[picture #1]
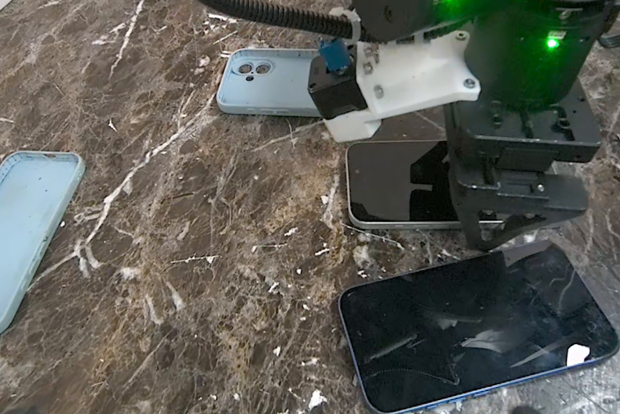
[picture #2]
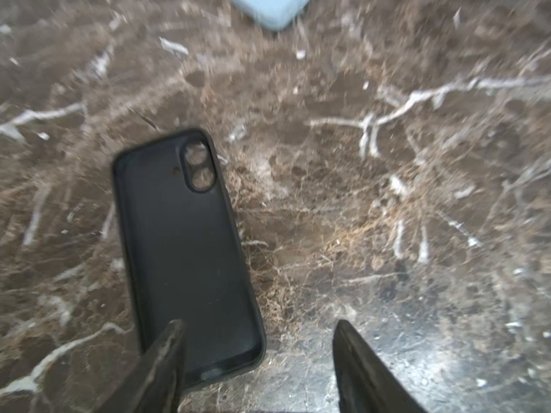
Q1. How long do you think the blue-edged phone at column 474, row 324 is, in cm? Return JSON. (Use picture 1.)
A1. {"result_cm": 14.7}

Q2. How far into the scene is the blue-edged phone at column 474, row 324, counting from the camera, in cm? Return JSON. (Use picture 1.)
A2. {"result_cm": 27.1}

